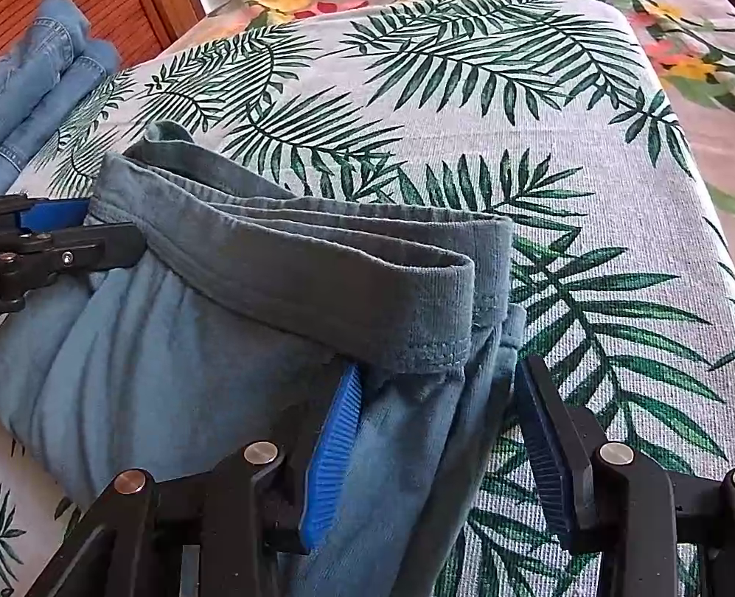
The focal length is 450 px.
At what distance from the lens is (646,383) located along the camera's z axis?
11.4 cm

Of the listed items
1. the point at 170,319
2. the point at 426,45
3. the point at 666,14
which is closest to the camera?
the point at 170,319

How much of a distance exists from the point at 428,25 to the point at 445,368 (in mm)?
256

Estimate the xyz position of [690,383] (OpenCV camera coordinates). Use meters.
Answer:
(0.094, 0.028, 0.109)

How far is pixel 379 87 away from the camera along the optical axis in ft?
0.777

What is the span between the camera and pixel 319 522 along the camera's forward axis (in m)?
0.077

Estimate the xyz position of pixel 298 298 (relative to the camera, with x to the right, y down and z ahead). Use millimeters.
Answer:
(-21, 0, 138)

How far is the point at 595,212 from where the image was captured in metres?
0.152

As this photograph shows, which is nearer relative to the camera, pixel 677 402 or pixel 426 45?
pixel 677 402

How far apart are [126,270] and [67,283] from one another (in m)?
0.031

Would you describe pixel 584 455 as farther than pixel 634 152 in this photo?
No

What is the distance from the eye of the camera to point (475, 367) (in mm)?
126

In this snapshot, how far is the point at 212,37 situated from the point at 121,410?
3.790ft

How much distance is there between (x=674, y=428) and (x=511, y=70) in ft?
0.650

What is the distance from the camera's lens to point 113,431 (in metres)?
0.139

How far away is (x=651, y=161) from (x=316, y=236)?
0.458 feet

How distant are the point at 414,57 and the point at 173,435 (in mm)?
238

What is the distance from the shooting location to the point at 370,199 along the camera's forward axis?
18.7cm

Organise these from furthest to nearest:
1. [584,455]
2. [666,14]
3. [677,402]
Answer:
[666,14]
[677,402]
[584,455]

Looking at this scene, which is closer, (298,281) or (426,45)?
(298,281)

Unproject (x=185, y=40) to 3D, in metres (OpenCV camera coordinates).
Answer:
(-0.535, -0.689, 1.047)

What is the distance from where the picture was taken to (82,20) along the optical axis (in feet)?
1.157

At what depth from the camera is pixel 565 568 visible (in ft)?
0.312
